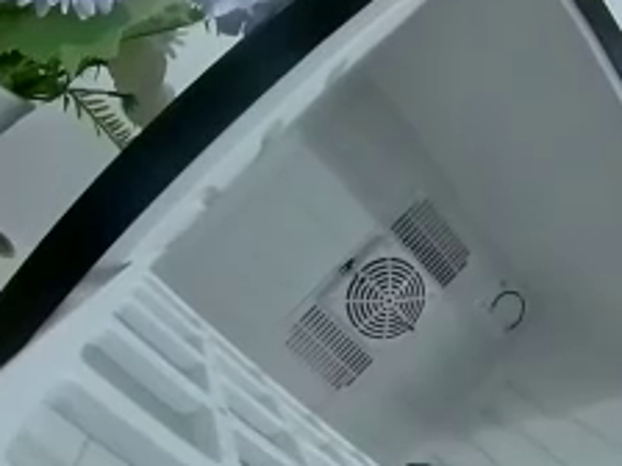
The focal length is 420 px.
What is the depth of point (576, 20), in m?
0.170
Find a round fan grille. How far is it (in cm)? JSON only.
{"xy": [384, 300], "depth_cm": 38.7}
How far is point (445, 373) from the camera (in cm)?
42.4
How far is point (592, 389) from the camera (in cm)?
33.7
